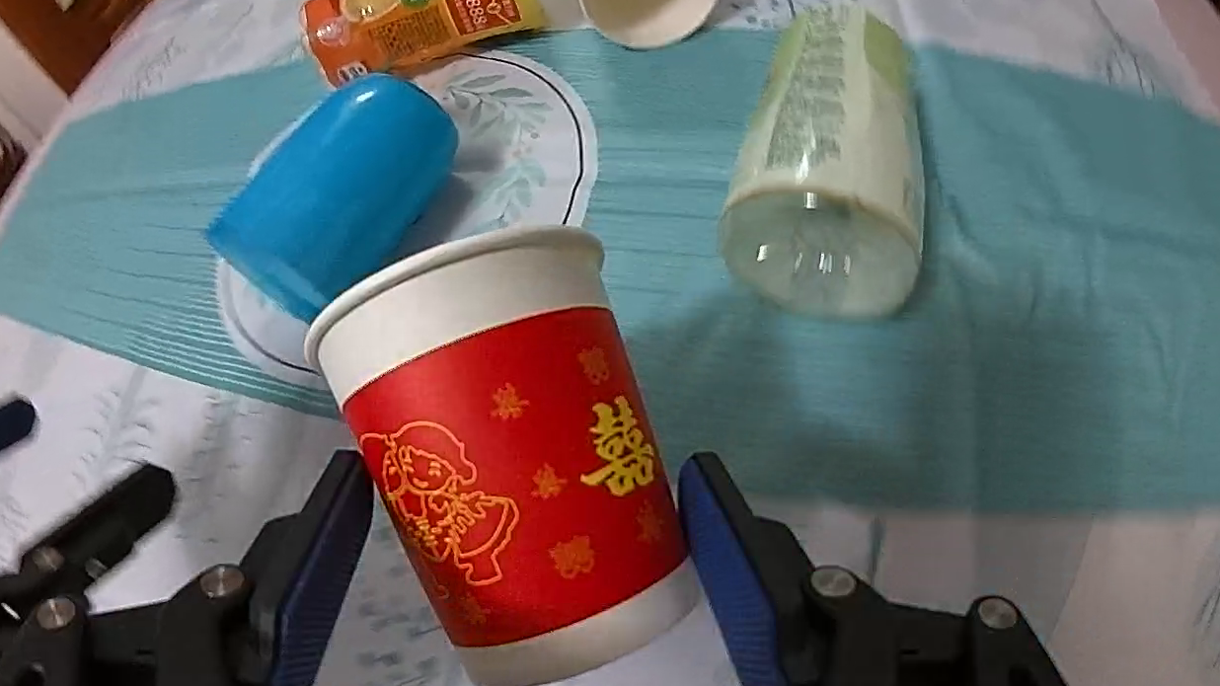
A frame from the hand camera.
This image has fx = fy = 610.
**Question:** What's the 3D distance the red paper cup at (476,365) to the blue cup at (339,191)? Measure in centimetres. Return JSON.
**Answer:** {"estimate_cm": 14.5}

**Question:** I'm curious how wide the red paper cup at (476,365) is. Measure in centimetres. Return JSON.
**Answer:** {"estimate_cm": 5.1}

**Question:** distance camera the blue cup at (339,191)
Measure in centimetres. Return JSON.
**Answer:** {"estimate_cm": 21.7}

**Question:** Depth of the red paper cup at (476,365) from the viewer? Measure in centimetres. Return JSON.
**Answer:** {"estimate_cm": 9.7}

